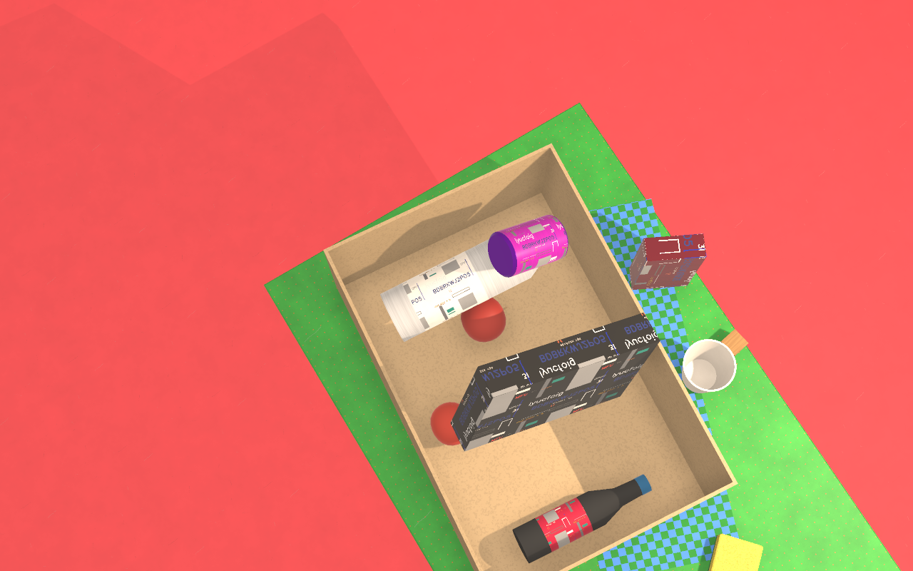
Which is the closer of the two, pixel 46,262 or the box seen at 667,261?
the box seen at 667,261

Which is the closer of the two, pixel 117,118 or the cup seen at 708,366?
the cup seen at 708,366

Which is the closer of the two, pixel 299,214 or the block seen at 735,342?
the block seen at 735,342

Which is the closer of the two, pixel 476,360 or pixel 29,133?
pixel 476,360

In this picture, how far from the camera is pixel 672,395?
6.5 ft

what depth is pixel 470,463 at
6.9 ft

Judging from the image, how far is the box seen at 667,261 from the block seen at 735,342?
0.7 ft

